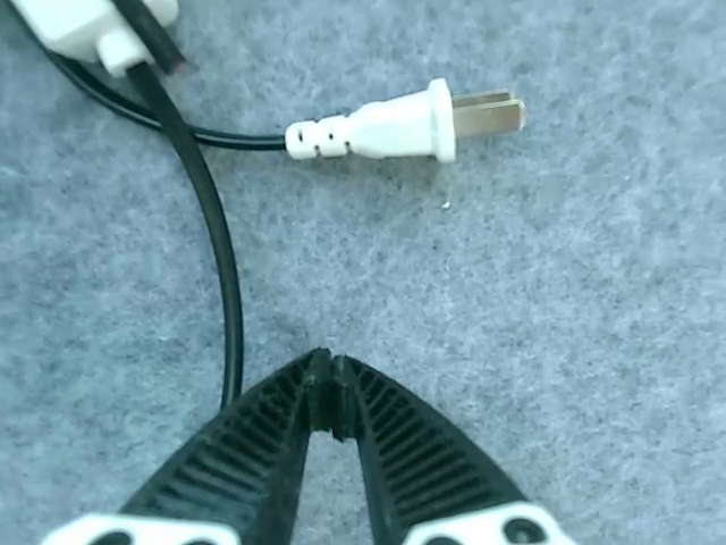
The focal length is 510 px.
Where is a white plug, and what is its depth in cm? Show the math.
Location: (420, 124)
Endpoints: (327, 117), (524, 122)
Size in the image = √((524 − 327)² + (122 − 117)²) = 197 px
True size ≈ 4.6 cm
Distance = focal length × true size ÷ size in the image = 510 × 4.6 ÷ 197 = 11.9 cm
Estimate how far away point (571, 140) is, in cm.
13.5
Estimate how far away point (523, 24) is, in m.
0.131
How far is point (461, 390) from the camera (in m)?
0.145
